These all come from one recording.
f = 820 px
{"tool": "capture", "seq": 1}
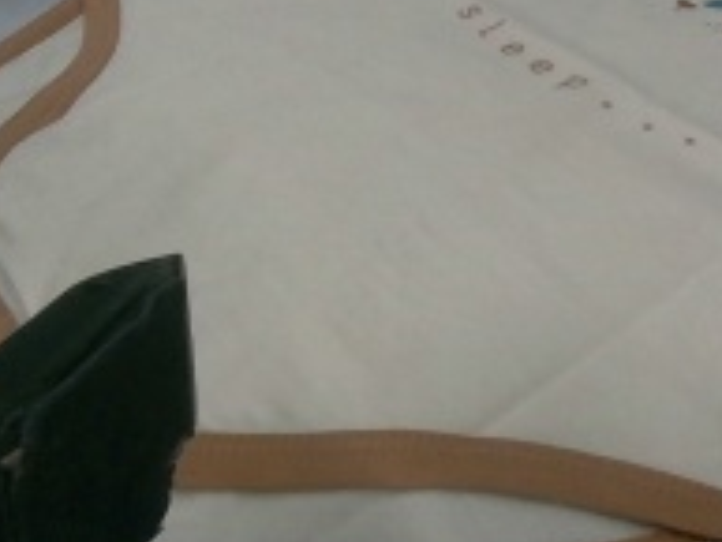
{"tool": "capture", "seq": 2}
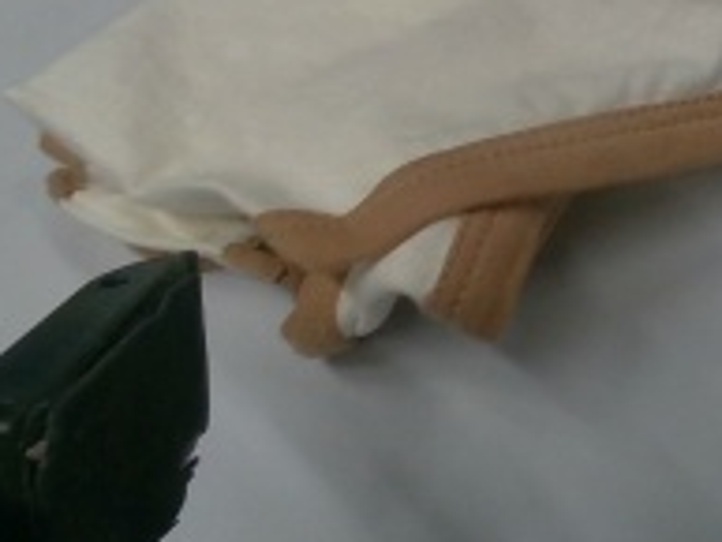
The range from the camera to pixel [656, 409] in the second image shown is 129 mm.
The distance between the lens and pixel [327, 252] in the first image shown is 205 mm.
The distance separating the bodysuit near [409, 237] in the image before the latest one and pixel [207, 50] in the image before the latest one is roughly 117 mm.
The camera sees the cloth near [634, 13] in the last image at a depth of 146 mm.
